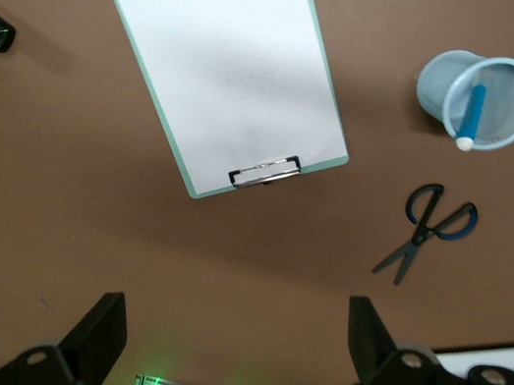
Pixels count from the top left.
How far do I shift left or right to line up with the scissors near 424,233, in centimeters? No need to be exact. 23 cm right
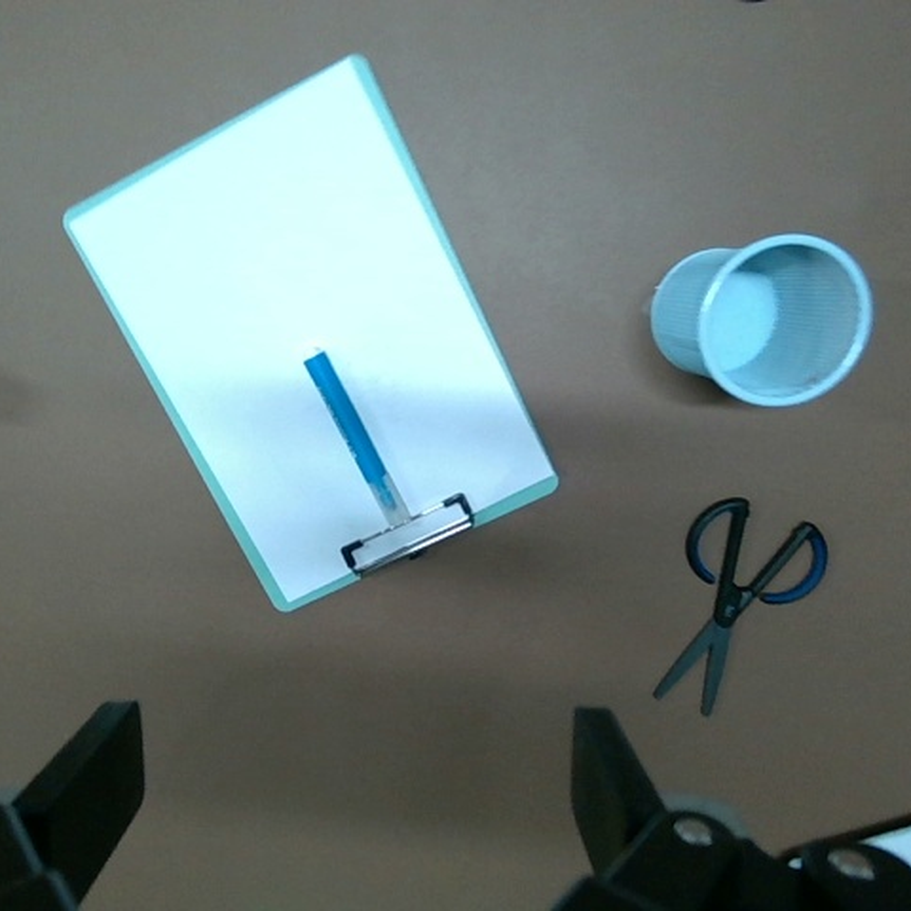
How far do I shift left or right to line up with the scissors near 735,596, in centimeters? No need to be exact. 24 cm right
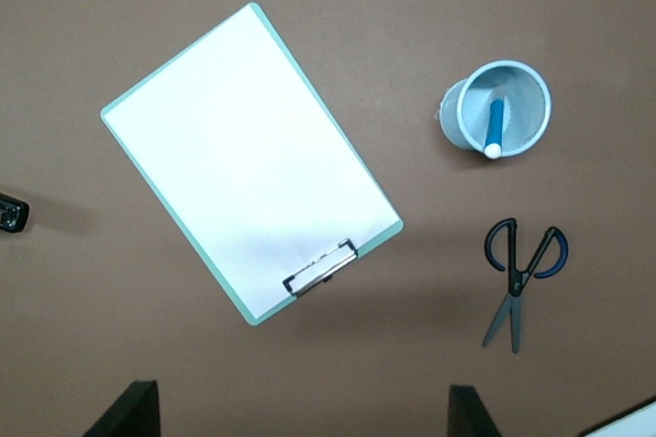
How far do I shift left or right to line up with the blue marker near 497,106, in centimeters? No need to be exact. 18 cm right
